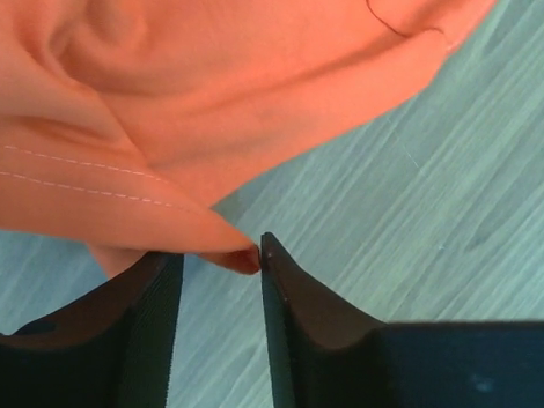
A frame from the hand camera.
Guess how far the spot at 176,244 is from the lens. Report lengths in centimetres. 13.0 cm
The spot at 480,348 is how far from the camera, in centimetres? 3.4 cm
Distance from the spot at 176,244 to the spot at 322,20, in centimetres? 8.1 cm
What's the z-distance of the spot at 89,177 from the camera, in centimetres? 11.9 cm
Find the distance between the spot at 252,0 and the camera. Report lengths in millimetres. 127 mm
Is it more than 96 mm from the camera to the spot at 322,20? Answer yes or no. Yes
